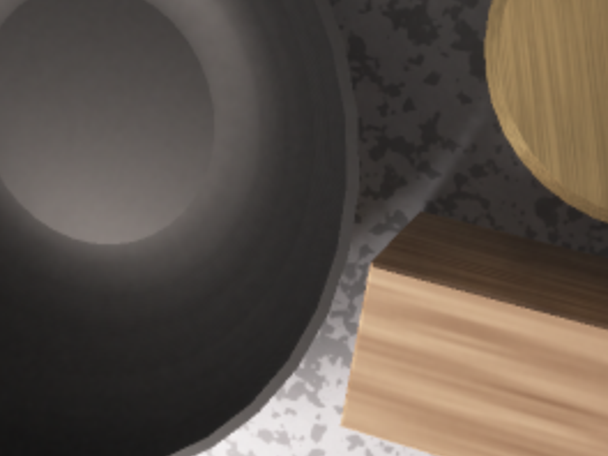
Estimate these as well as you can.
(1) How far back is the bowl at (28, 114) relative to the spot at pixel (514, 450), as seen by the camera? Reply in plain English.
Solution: Around 3.1 inches deeper.
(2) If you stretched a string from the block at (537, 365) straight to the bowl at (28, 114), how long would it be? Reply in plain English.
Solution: The distance is about 6.8 inches.
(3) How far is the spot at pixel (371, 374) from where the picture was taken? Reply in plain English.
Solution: Estimated at 8.8 inches.
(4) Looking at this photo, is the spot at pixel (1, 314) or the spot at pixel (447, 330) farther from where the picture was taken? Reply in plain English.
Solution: The spot at pixel (1, 314) is further away.
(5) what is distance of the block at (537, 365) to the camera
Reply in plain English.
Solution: 8.2 inches, roughly.
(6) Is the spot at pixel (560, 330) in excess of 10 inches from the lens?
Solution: no
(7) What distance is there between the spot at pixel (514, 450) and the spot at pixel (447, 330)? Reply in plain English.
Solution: Somewhere around 1.3 inches.
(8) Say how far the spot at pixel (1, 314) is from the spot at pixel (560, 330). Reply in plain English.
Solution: About 7.1 inches.
